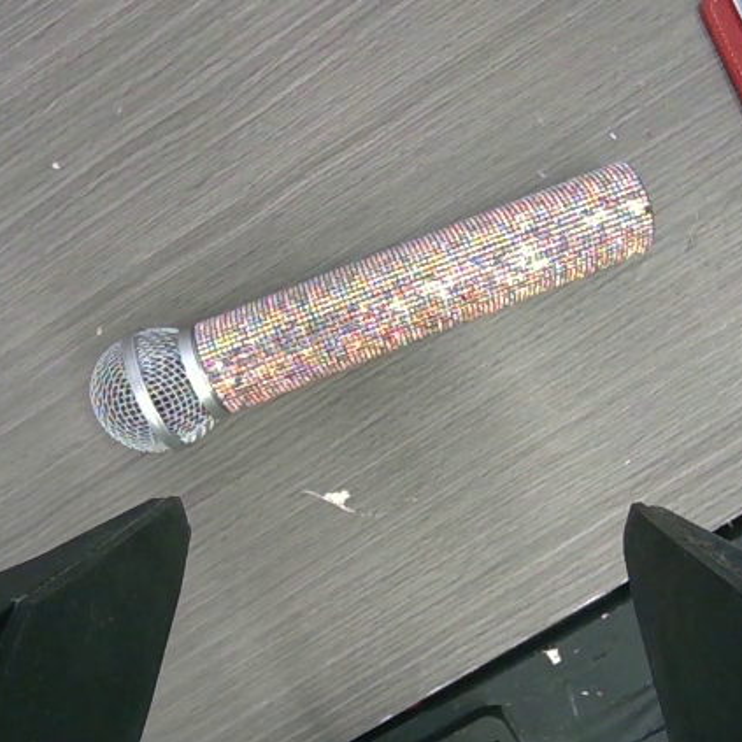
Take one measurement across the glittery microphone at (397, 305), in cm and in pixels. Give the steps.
True size ≈ 22.6 cm
Edge pixels: (95, 412), (651, 216)
Size in the image = sqrt((651 - 95)^2 + (412 - 216)^2) = 590 px
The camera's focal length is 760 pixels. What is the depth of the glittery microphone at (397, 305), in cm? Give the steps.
Depth = focal length * true size / size in the image = 760 * 22.6 / 590 = 29.1 cm
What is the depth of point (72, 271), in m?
0.330
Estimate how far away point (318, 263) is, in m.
0.329
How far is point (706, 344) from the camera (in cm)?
33.2
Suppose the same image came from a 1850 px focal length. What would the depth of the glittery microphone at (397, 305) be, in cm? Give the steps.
Depth = focal length * true size / size in the image = 1850 * 22.6 / 590 = 70.9 cm
